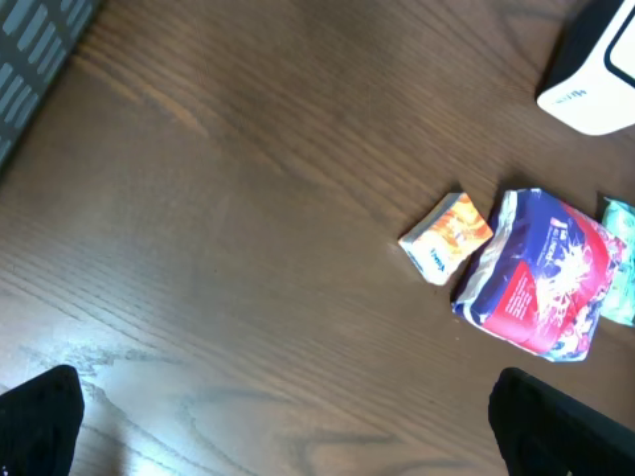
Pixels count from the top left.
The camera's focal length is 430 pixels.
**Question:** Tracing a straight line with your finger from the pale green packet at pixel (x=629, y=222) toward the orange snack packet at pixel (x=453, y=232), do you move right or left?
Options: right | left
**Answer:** left

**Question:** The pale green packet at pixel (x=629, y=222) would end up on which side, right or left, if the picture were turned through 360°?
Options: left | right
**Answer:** right

